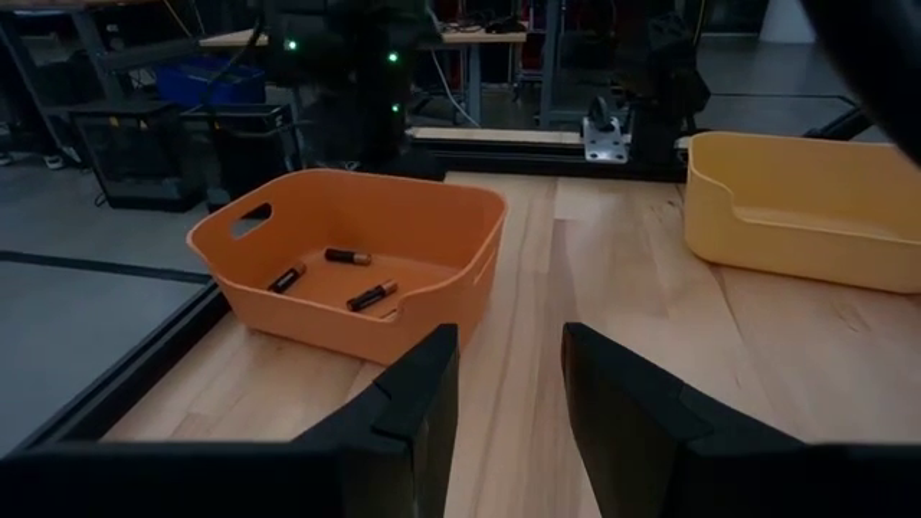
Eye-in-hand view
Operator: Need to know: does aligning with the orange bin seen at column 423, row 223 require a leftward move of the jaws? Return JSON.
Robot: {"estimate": true}
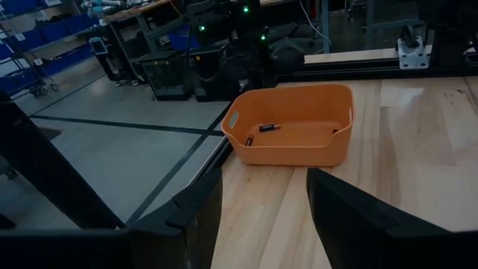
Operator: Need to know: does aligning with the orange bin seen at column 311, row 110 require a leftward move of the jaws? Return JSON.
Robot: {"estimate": false}
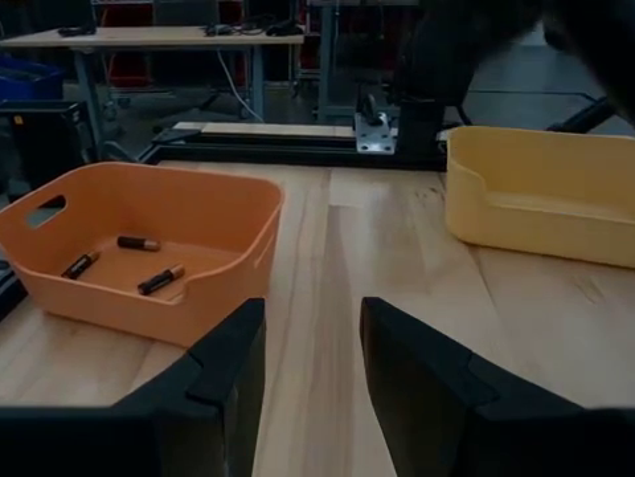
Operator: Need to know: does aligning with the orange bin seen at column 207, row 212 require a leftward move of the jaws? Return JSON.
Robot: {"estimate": true}
